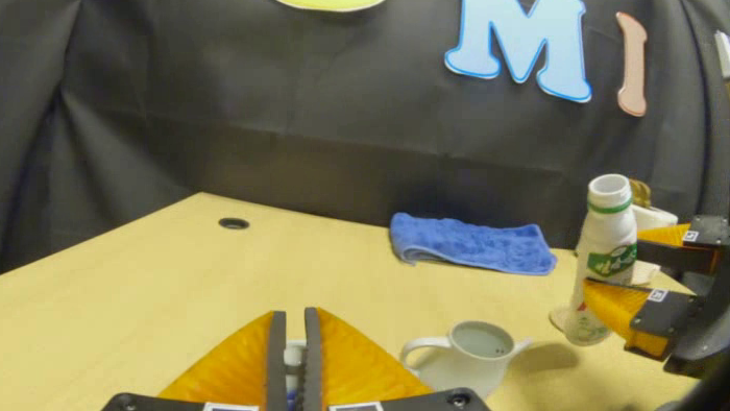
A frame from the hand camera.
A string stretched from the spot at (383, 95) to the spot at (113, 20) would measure 26.7 inches.
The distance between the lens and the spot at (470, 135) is 25.7 inches.
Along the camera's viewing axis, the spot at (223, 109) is 24.0 inches out.
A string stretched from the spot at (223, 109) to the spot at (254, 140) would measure 4.0 inches.
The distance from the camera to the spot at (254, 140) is 25.3 inches.
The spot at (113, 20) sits 19.3 inches from the camera.
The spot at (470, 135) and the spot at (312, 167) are 13.4 inches apart.
